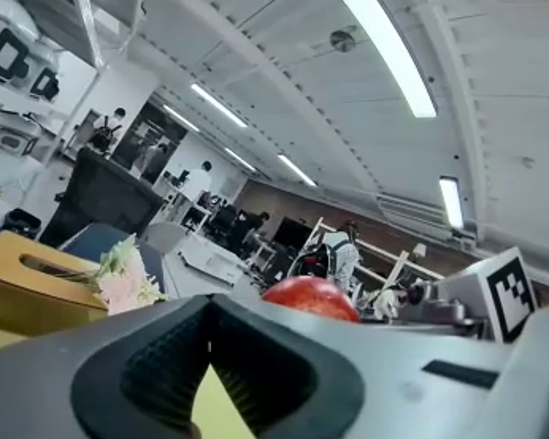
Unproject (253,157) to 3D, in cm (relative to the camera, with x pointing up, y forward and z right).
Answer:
(129.9, 495.9, -42.0)

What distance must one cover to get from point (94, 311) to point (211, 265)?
11.231ft

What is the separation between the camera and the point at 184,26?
8.161 ft

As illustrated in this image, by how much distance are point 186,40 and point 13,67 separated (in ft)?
10.80

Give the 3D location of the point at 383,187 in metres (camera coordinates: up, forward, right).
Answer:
(0.556, 4.654, 2.099)

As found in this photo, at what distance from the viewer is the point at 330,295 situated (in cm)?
15.5

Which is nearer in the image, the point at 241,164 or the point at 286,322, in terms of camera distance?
the point at 286,322

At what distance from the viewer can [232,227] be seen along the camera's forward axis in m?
4.75

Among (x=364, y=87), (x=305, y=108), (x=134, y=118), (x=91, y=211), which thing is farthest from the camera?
(x=134, y=118)

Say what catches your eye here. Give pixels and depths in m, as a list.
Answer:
- apple [310, 300]: 0.152 m

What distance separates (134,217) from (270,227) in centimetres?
397.4

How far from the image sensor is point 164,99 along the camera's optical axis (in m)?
4.04

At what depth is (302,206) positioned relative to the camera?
5.04 meters

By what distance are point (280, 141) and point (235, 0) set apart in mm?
3224

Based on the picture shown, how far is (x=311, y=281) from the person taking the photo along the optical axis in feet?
0.54

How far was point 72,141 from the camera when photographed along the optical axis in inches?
138.04

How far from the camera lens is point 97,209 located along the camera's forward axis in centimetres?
96.6

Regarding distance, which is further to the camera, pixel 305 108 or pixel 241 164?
pixel 241 164
